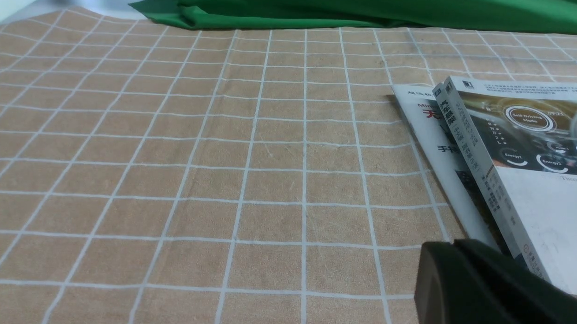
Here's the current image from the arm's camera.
What's the camera's distance to the spot at column 447, row 192? Reply in plain English. -> The distance from the camera to the spot at column 447, row 192 is 35 cm.
Estimate how far from the lens the spot at column 250, row 191 is. Reply in plain English. -> The depth of the spot at column 250, row 191 is 36 cm.
Is the spot at column 266, row 41 nearer to the camera than the spot at column 374, row 279, or the other way round? Reply in plain English. -> From the camera's viewpoint, the closer of the spot at column 374, row 279 and the spot at column 266, row 41 is the spot at column 374, row 279.
Which of these is closer to the viewer: the spot at column 104, row 205 or the spot at column 417, row 25? Reply in plain English. -> Comparing the spot at column 104, row 205 and the spot at column 417, row 25, the smaller distance from the camera belongs to the spot at column 104, row 205.
How far away from the viewer does the spot at column 21, row 30 sit? Reply in plain English. -> Relative to the camera, the spot at column 21, row 30 sits at a depth of 63 cm.
